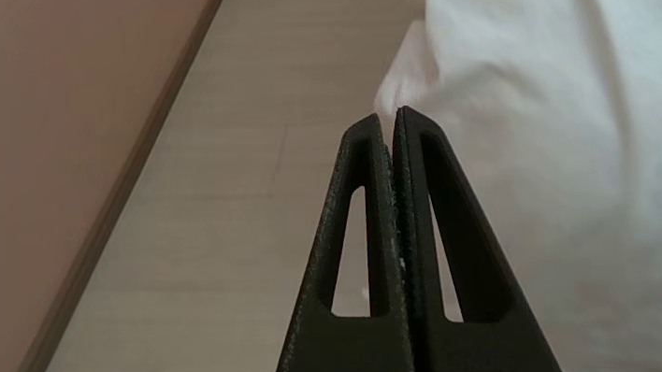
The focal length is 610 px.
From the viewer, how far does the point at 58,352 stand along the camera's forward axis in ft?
2.875

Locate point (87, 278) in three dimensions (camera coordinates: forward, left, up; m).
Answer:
(0.962, 0.382, -0.143)

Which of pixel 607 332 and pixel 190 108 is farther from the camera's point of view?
pixel 190 108

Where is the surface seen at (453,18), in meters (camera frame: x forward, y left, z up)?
(0.473, -0.097, 0.133)

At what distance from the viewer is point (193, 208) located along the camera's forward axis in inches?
41.47

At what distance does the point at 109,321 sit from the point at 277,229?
0.286 meters

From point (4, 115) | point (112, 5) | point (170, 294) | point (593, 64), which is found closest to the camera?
point (593, 64)

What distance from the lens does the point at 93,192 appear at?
3.290 feet

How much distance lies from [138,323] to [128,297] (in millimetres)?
55

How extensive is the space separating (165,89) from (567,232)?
0.978 metres

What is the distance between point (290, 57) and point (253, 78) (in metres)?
0.107

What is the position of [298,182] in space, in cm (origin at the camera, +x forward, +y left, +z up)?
(107.2, 5.6, 0.8)

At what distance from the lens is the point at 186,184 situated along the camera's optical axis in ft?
3.623

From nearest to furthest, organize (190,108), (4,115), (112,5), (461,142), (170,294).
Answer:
(461,142), (4,115), (170,294), (112,5), (190,108)

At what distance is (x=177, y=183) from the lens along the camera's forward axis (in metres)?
1.107

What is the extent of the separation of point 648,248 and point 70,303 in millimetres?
787

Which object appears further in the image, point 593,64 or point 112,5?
point 112,5

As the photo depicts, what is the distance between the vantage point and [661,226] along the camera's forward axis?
470 mm

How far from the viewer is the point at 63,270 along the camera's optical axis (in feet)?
3.019

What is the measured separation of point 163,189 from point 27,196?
0.285 metres

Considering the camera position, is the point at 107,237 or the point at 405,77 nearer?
the point at 405,77

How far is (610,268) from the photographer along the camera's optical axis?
50.5 cm

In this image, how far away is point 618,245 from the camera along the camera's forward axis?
1.588ft
